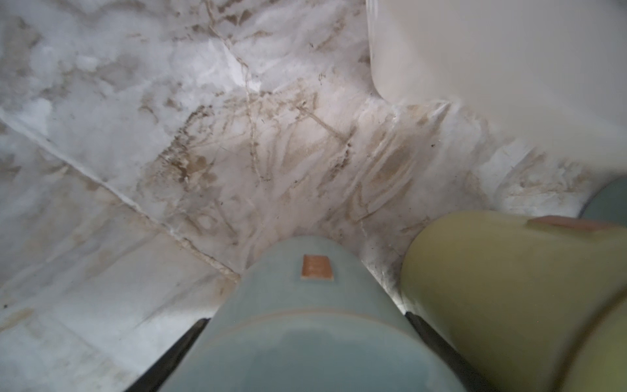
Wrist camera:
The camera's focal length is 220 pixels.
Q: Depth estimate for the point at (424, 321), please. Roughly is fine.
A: ~9 centimeters.
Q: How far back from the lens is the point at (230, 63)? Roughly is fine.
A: ~12 centimeters.
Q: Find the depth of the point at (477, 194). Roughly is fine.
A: ~13 centimeters.
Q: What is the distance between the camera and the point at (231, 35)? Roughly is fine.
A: ~11 centimeters.
